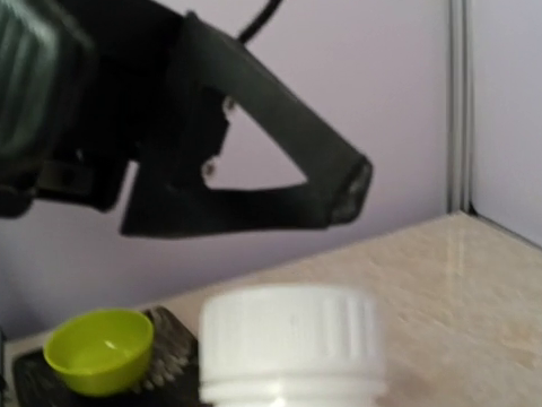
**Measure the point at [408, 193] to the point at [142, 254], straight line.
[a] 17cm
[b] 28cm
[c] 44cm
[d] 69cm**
c

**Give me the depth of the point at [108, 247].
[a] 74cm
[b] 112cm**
a

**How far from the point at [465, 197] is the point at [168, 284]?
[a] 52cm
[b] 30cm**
a

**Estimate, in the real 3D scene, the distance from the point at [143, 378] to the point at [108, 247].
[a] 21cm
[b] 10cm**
a

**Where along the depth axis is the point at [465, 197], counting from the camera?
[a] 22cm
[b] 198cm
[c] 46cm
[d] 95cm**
d

